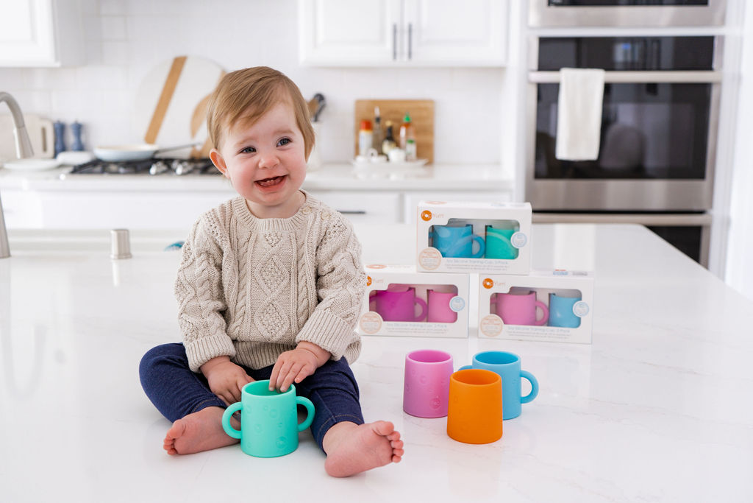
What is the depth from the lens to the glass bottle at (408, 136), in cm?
343.9
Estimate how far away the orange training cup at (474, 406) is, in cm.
92.6
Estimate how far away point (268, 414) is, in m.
0.90
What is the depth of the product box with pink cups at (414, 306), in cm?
136.8
